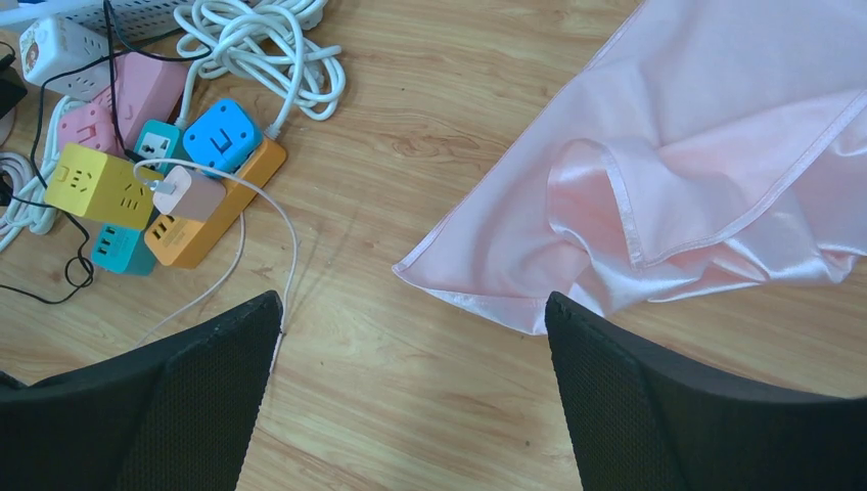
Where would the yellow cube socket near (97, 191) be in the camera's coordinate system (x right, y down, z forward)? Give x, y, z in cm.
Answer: [-28.7, -4.4, 37.7]
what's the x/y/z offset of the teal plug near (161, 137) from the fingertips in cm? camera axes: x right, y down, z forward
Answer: [-26.8, -12.7, 29.5]
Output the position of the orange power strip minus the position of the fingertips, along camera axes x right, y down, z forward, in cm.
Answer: [-23.0, -2.3, 26.9]
